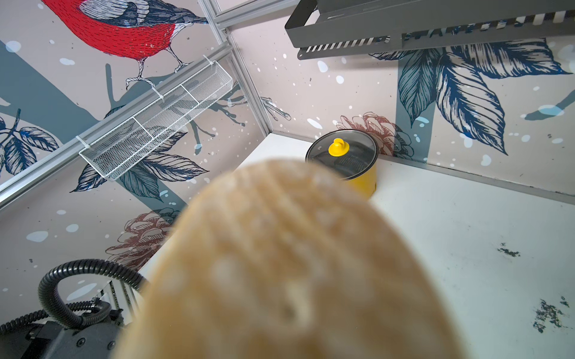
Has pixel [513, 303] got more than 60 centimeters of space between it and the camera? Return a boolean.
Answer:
false
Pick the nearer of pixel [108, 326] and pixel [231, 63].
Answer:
Pixel [108, 326], by the look of it.
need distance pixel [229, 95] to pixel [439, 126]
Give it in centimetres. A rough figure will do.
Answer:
Approximately 69 centimeters.
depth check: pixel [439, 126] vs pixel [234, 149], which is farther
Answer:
Pixel [234, 149] lies farther out.
